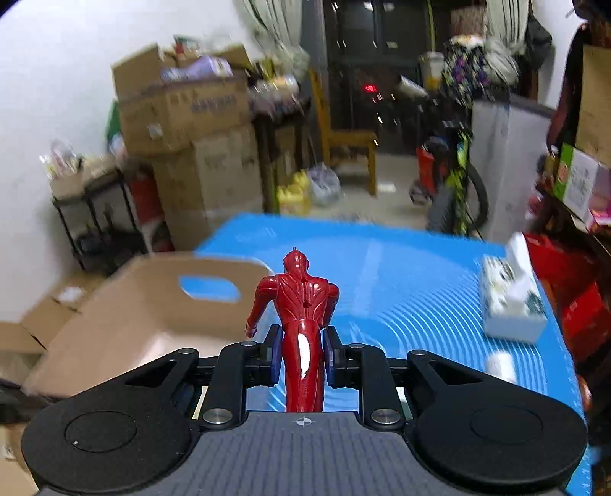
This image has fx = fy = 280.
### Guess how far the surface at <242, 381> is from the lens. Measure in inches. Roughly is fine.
about 3 in

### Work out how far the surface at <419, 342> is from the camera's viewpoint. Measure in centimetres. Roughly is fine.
about 34 cm

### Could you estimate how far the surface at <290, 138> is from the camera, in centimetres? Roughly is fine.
about 159 cm

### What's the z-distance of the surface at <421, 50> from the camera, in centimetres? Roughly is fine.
about 210 cm

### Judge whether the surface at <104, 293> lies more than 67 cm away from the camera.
no

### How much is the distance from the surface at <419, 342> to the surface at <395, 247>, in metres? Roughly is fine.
about 0.24 m

